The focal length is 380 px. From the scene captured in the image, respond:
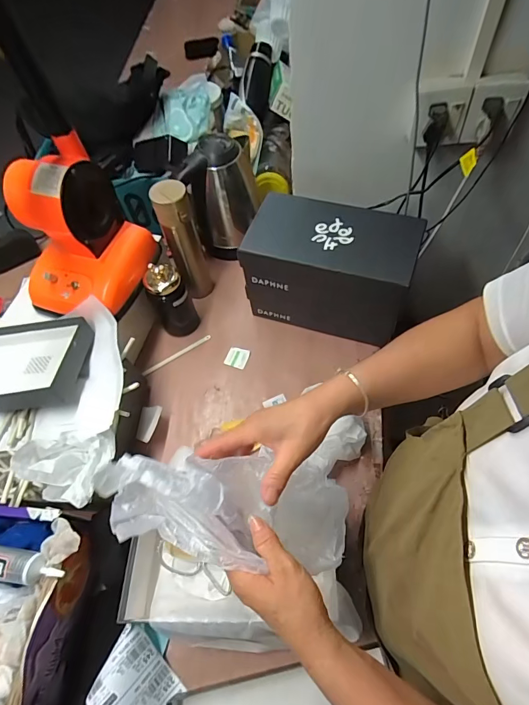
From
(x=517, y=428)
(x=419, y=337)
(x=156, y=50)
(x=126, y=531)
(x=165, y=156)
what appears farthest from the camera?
(x=156, y=50)

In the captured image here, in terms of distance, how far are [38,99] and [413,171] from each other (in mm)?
629

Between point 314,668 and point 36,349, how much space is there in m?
0.649

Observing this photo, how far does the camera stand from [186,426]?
71.7cm

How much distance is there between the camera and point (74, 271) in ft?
2.292

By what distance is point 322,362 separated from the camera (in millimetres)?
766

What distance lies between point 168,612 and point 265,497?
11.29 inches

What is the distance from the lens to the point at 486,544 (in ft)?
0.739

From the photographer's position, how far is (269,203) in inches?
28.42

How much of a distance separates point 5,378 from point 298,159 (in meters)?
0.666

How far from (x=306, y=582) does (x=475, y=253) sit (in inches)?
33.26

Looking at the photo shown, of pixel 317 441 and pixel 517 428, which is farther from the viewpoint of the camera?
pixel 317 441

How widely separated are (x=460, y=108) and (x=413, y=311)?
0.387 meters

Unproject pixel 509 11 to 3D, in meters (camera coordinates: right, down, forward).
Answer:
(0.358, -0.486, 0.603)

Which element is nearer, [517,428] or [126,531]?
[517,428]

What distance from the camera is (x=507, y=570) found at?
206 mm

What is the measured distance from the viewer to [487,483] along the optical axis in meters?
0.239

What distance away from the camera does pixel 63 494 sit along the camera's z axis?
1.876ft

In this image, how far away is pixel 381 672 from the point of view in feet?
0.911

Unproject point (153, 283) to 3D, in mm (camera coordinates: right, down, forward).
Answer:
(-201, -119, 729)

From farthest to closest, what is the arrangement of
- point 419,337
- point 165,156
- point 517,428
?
point 165,156 > point 419,337 > point 517,428

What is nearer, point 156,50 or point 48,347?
point 48,347

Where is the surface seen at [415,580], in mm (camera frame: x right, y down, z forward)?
(134, 203, 304)
